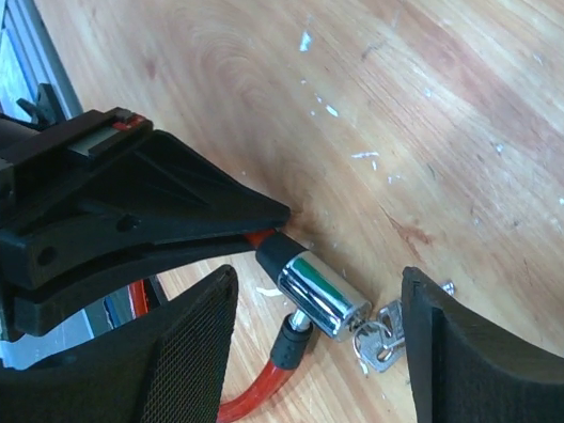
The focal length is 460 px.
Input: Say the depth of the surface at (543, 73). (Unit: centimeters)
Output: Somewhere near 14.9 cm.
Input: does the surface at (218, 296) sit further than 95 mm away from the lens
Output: yes
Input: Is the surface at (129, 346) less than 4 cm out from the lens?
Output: no
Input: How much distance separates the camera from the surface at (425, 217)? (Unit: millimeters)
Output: The depth is 187 mm.
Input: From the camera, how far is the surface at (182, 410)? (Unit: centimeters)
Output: I'd estimate 9.7 cm.
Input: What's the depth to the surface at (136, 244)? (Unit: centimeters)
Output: 20.7 cm or so.
